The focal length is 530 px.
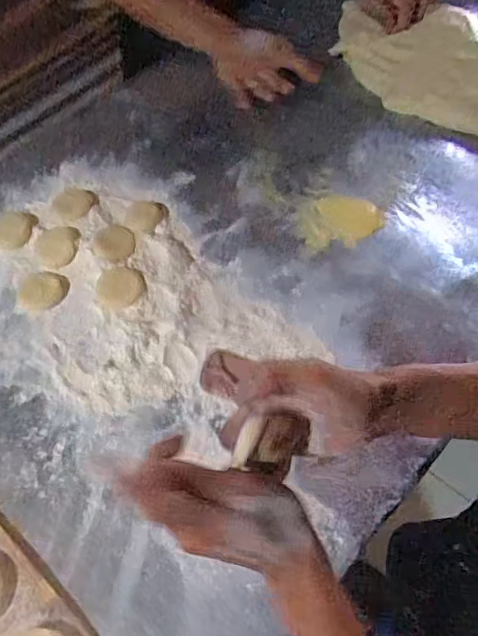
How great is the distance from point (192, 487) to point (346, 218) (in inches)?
15.97

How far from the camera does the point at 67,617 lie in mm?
427

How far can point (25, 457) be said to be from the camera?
506 mm

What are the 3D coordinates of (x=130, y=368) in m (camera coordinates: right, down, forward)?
(-0.108, 0.052, 0.540)

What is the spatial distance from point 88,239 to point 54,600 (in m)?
0.376

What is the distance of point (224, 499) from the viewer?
31.6 centimetres

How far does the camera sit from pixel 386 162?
67.2cm

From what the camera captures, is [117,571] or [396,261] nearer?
[117,571]

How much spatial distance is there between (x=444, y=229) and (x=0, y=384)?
514 millimetres

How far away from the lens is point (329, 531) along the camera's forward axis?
44.7cm

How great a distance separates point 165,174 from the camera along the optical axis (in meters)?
0.685

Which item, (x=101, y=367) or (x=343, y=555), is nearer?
(x=343, y=555)

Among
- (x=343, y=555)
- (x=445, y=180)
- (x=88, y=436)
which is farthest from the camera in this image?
(x=445, y=180)

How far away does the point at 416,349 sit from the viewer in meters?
0.532

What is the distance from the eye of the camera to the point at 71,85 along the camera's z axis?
1835mm

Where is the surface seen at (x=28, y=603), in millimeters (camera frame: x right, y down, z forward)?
(-173, 238, 435)

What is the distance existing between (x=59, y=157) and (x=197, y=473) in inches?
20.64

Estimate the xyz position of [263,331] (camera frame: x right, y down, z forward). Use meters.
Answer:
(0.027, 0.014, 0.543)

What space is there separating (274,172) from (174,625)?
506 mm

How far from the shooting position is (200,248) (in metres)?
0.623

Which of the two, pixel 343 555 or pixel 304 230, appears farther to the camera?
pixel 304 230

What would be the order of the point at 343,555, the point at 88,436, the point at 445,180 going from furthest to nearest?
the point at 445,180, the point at 88,436, the point at 343,555
